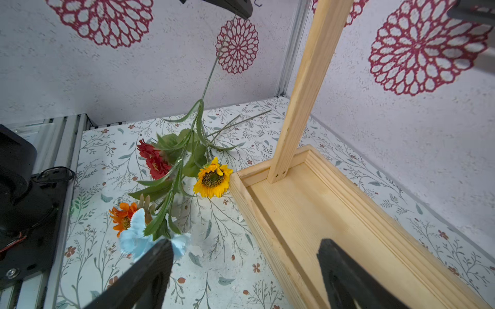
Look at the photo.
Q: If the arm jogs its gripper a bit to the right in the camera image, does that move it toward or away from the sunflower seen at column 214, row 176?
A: Away from
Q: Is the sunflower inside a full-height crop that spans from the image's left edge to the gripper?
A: Yes
